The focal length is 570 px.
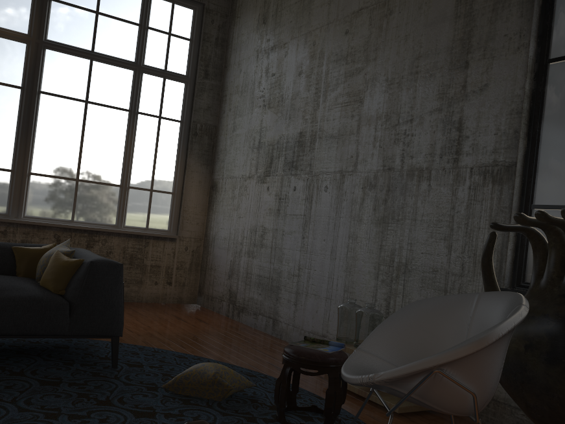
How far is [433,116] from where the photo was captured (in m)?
4.83

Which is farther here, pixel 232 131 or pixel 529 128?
pixel 232 131

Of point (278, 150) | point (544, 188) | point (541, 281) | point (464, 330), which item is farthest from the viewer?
point (278, 150)

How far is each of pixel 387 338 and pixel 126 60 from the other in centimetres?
618

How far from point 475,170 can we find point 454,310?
68.5 inches

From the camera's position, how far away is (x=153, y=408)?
3.59 meters

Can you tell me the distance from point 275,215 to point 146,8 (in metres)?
3.54

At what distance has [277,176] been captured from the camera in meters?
6.88

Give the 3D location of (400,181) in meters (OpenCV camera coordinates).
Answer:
(1.04, -0.27, 5.07)

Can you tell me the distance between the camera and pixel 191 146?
27.3 feet

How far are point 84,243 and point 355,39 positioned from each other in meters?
4.32

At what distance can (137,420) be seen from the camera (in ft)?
10.9

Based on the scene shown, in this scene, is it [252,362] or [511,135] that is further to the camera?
[252,362]

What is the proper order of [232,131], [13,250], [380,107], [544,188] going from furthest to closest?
[232,131], [380,107], [13,250], [544,188]

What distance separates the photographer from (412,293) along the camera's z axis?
4.79m

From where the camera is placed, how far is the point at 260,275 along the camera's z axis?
22.8ft

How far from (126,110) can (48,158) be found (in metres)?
1.22

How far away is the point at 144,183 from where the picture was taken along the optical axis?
26.4 feet

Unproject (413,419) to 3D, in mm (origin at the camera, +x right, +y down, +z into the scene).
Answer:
(915, 1443, 3968)

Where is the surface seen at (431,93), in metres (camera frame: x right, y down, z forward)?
(1.26, -1.00, 4.88)

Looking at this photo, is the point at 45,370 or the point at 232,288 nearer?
the point at 45,370

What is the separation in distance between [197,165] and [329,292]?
3.45 m

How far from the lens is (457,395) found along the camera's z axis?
2411mm
